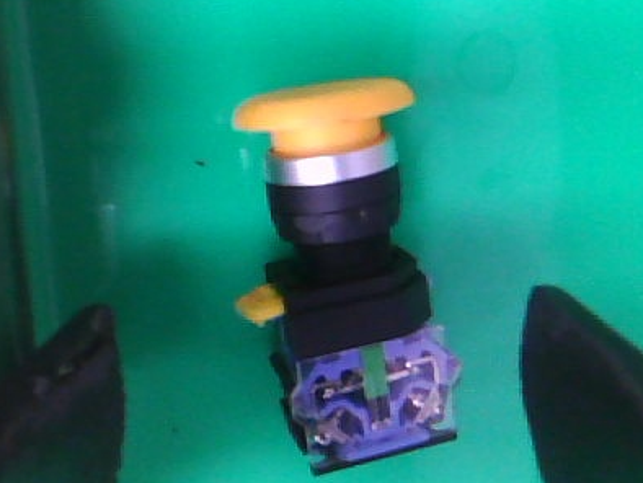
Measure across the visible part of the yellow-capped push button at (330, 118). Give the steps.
True size: about 2.9 cm
Endpoints: (250, 130), (406, 107)
Apparent size = sqrt((406 - 250)^2 + (130 - 107)^2) = 158 px
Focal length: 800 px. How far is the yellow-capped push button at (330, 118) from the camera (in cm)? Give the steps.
Distance = focal length * true size / apparent size = 800 * 2.9 / 158 = 14.7 cm
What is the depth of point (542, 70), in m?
0.187
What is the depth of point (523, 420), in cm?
18.1
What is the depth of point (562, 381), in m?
0.102
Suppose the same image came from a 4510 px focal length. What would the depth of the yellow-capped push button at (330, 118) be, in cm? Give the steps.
Distance = focal length * true size / apparent size = 4510 * 2.9 / 158 = 82.8 cm
